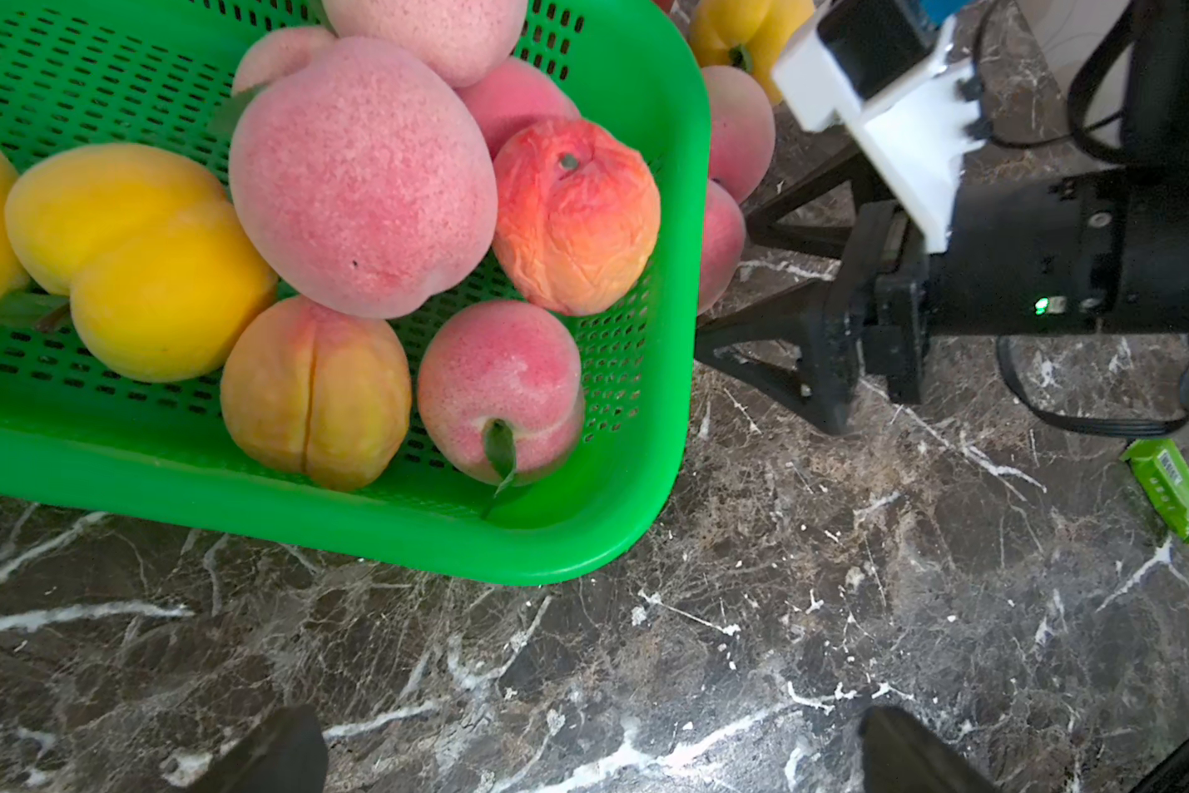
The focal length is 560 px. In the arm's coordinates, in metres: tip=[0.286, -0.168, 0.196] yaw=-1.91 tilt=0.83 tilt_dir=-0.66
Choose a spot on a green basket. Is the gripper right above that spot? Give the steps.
Green basket: at (667, 284)
Where the gripper would land: (459, 651)
Offset right in the picture ≈ 0.066 m
Offset up in the picture ≈ 0.140 m
Picture right, in the arm's axes = (cos(yaw), sin(yaw)) = (cos(-1.91), sin(-1.91)) = (-0.333, -0.943)
Picture up, in the arm's axes = (-sin(yaw), cos(yaw)) = (0.943, -0.333)
Move = offset right × picture right + offset up × picture up = 0.066 × (-0.333, -0.943) + 0.140 × (0.943, -0.333) = (0.110, -0.109) m
Goal = tip + move = (0.286, -0.168) + (0.110, -0.109) = (0.396, -0.277) m
Length of the move = √(0.110² + (-0.109)²) = 0.155 m
Lined up (within 0.02 m)? 0.155 ≥ 0.02, so no
